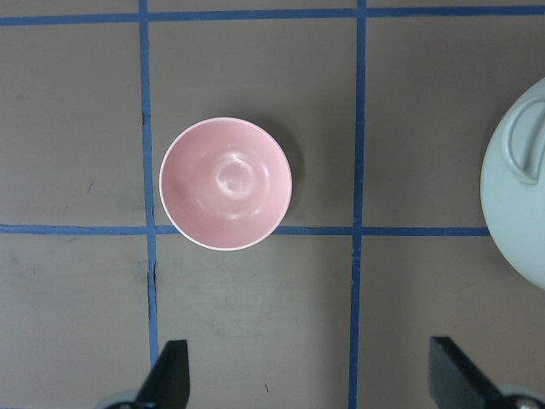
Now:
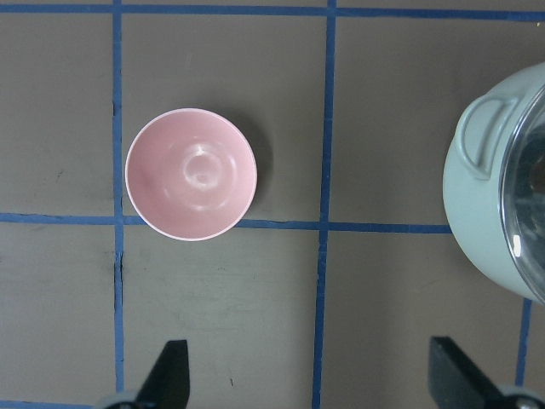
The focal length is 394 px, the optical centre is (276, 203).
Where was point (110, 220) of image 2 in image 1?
[142, 230]
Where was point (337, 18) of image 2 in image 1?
[368, 19]
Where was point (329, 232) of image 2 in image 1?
[363, 237]
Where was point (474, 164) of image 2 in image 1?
[520, 167]
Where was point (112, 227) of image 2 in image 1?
[145, 236]
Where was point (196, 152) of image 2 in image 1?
[228, 161]
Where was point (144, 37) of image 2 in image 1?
[172, 45]
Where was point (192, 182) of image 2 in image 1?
[225, 191]
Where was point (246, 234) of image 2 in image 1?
[279, 241]
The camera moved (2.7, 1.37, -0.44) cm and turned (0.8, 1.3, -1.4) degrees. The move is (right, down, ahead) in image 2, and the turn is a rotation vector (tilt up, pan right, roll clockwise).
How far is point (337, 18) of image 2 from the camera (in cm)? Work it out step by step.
In image 1: (368, 19)
Lens distortion: small
Without the rotation = (368, 19) rotated by (-0.8, -1.3, 1.4) degrees = (362, 29)
Shift in x = 362 - 337 = 25 px
Pixels from centre = 362 - 276 = 86 px
Depth = (focal length × move right - pixels from centre × move ahead) / shift = (394 × 2.7 - 86 × (-0.44)) / 25 = (1063.8 - (-37.84)) / 25 = 1101.64 / 25 = 44.1 cm
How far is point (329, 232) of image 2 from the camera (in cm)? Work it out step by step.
In image 1: (363, 237)
Lens distortion: small
Without the rotation = (363, 237) rotated by (-0.8, -1.3, 1.4) degrees = (353, 244)
Shift in x = 353 - 329 = 24 px
Pixels from centre = 353 - 276 = 77 px
Depth = (focal length × move right - pixels from centre × move ahead) / shift = (394 × 2.7 - 77 × (-0.44)) / 24 = (1063.8 - (-33.88)) / 24 = 1097.68 / 24 = 45.7 cm
